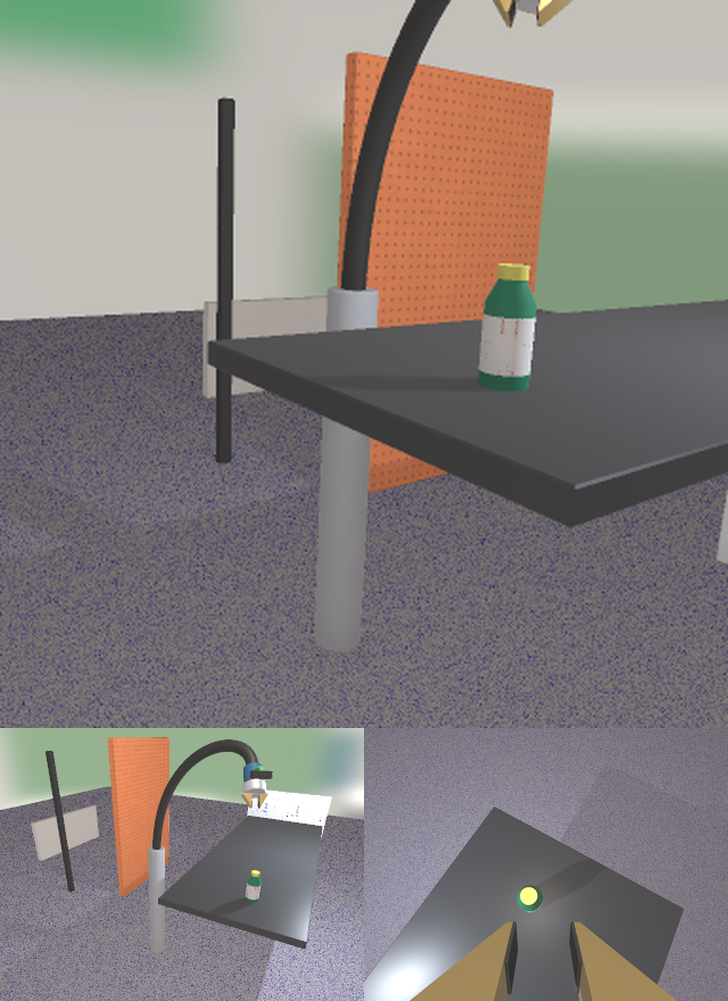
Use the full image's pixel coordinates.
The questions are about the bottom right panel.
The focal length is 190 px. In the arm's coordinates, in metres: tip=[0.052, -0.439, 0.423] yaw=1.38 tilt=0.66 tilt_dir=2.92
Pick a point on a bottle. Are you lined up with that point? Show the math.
Bottle: at (529, 898)
Spot straight below the gripper: (540, 920)
Error right in the image ≈ -0.020 m
Error up in the image ≈ 0.039 m
Image right, in the arm's axes = (cos(yaw), sin(yaw)) = (cos(1.38), sin(1.38)) = (0.190, 0.982)
Image up, in the arm's axes = (-sin(yaw), cos(yaw)) = (-0.982, 0.190)
Move = error right · image right + error up · image up = -0.020 · (0.190, 0.982) + 0.039 · (-0.982, 0.190) = (-0.042, -0.012) m
Goal = tip + move = (0.052, -0.439) + (-0.042, -0.012) = (0.010, -0.451) m
Distance to move = √((-0.042)² + (-0.012)²) = 0.044 m
Lined up (within 0.02 m)? 0.044 ≥ 0.02, so no
